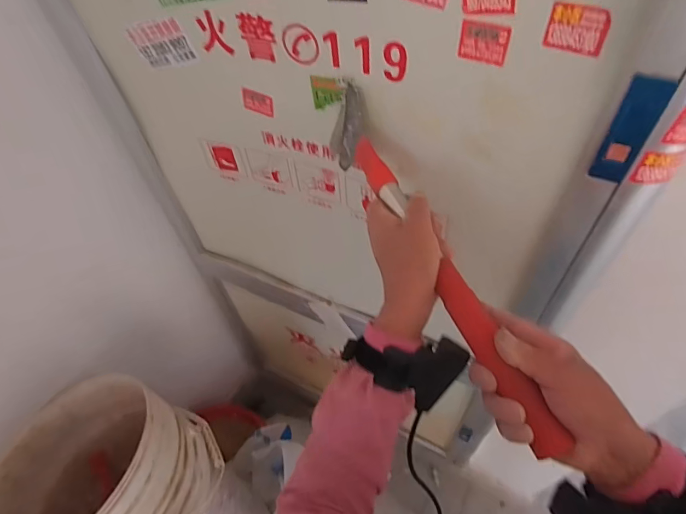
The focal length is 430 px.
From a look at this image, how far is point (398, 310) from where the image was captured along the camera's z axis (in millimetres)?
378

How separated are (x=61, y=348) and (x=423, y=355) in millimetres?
1084

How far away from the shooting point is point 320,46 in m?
0.427

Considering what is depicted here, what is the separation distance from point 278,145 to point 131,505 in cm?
53.4

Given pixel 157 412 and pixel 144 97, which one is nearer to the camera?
pixel 144 97

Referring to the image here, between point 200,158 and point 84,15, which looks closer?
point 84,15

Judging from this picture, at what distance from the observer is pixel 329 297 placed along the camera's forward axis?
76.9cm

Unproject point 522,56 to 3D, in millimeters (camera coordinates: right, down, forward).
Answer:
(139, -155, 337)

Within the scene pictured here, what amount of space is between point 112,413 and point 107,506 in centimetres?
25.7

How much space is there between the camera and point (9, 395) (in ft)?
3.332

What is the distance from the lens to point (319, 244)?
0.734 meters

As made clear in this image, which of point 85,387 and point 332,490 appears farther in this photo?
point 85,387

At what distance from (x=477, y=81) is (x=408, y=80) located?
68mm

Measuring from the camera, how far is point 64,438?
75.9 centimetres

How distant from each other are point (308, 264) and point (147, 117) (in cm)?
33.7

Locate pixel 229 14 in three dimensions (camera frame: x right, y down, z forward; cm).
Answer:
(-11.5, -24.6, 44.1)

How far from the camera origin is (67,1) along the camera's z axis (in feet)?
1.657

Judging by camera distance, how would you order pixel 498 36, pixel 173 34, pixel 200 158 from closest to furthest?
pixel 498 36
pixel 173 34
pixel 200 158

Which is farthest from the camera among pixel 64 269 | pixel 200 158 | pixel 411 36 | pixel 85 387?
pixel 64 269

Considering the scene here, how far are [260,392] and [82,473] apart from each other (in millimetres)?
768

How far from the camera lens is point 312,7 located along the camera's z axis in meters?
0.399

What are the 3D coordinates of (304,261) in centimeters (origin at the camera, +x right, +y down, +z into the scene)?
(-6.7, 0.8, 76.3)

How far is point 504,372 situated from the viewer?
1.119 feet
